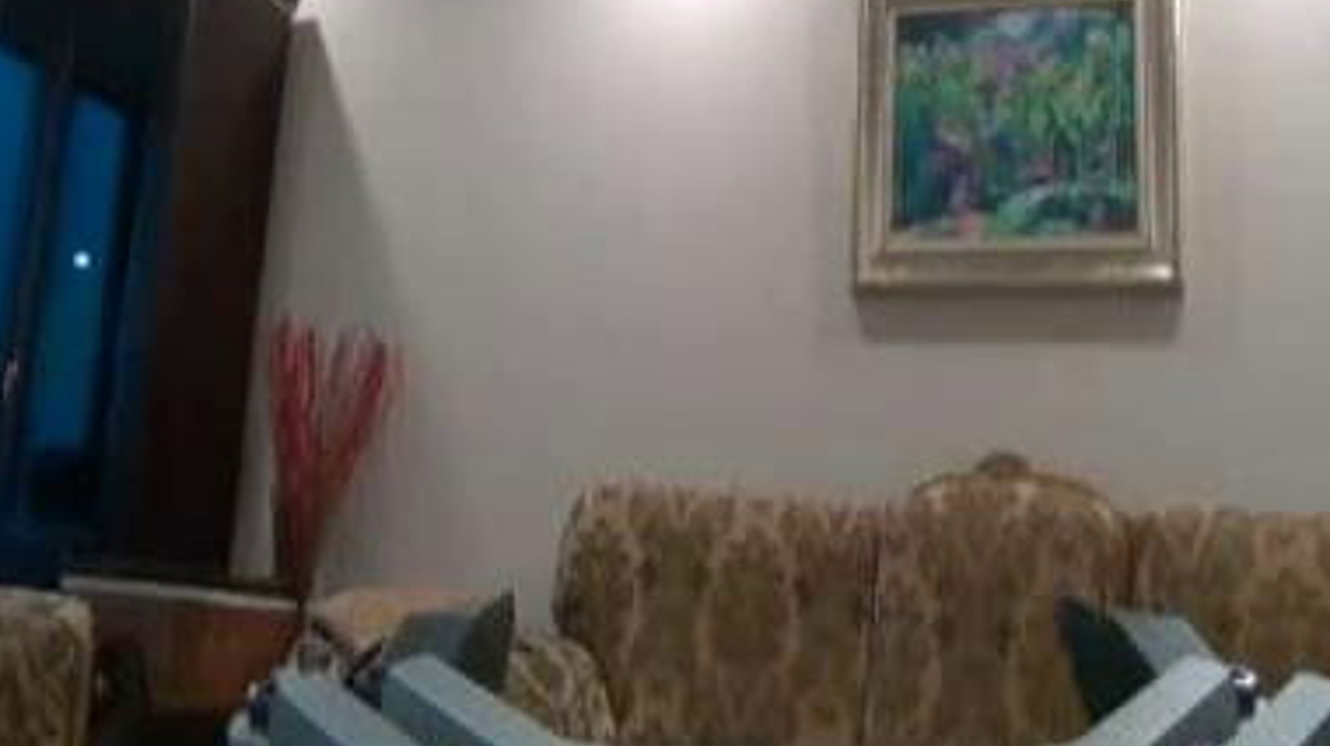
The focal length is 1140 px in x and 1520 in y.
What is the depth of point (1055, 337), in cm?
264.7
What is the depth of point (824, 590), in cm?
239.6
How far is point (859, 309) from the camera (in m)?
2.792
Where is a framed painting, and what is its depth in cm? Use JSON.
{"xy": [1016, 82], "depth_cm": 278.9}
